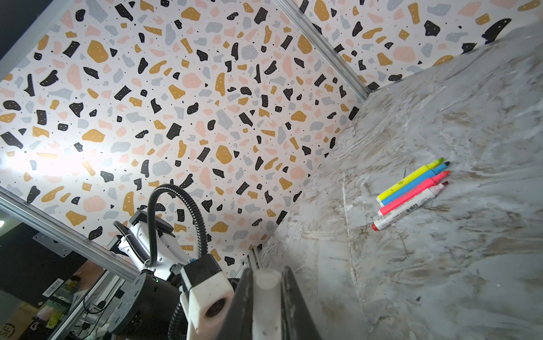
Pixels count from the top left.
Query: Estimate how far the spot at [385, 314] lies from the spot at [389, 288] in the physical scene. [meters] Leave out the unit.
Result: 0.032
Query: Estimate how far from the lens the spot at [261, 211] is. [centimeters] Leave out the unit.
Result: 74.0
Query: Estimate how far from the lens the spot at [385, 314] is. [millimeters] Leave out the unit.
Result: 261
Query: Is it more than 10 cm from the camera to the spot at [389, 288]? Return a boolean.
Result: true
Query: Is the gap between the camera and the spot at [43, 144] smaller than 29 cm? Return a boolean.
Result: false
